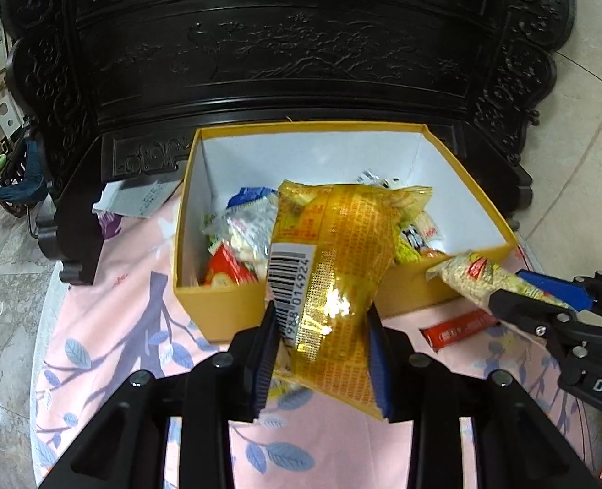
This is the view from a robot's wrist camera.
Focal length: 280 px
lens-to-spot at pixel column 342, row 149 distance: 37.7 centimeters
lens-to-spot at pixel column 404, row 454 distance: 20.6 centimeters
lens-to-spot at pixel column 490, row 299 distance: 13.1 centimeters
